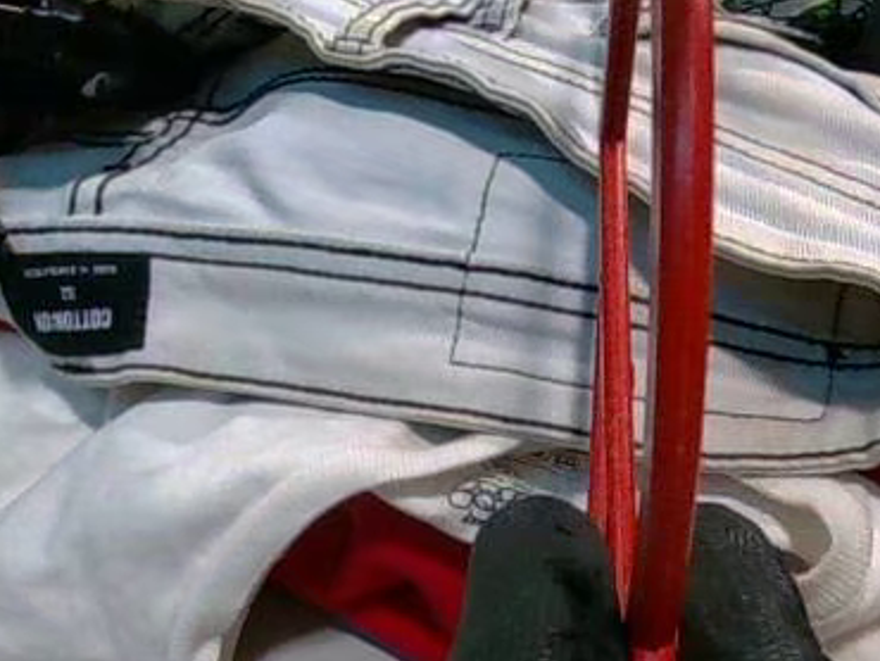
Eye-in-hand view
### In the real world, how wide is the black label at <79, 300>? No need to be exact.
about 1 in

